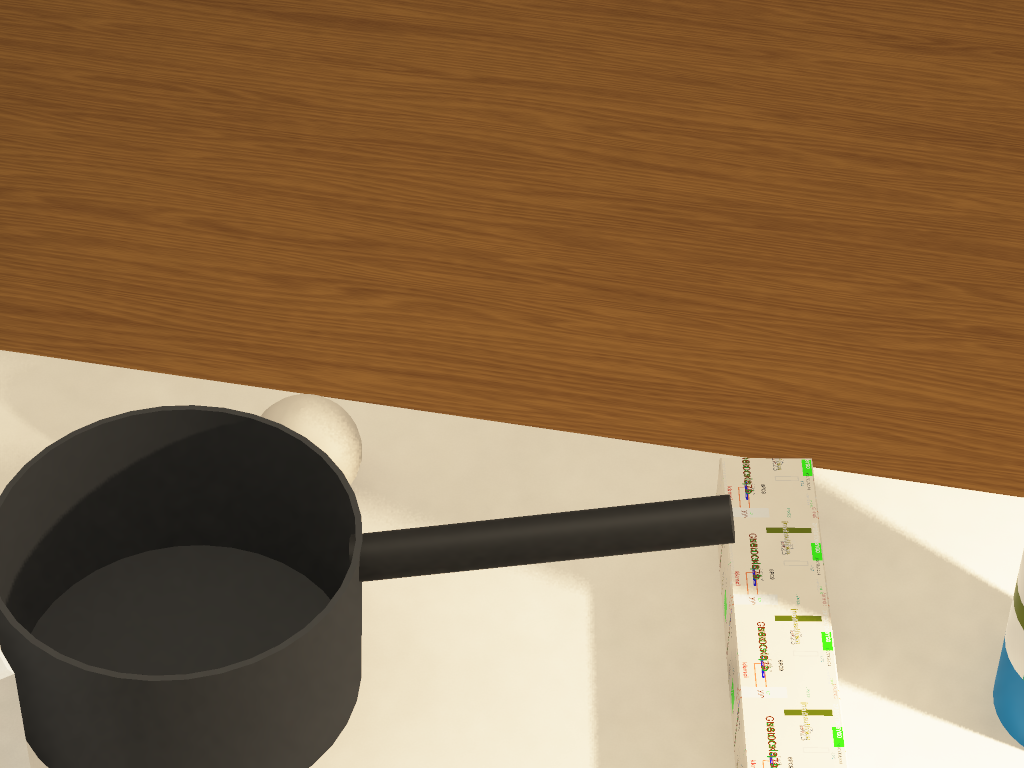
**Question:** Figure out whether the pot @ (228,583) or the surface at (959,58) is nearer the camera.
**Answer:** The pot @ (228,583)

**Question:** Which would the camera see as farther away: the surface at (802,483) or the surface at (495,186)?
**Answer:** The surface at (495,186)

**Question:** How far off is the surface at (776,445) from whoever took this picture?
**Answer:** 2.4 meters

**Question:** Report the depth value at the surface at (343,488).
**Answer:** 1.2 meters

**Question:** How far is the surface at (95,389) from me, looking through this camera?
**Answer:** 1.4 meters

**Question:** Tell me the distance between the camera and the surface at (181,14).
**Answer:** 2.9 meters

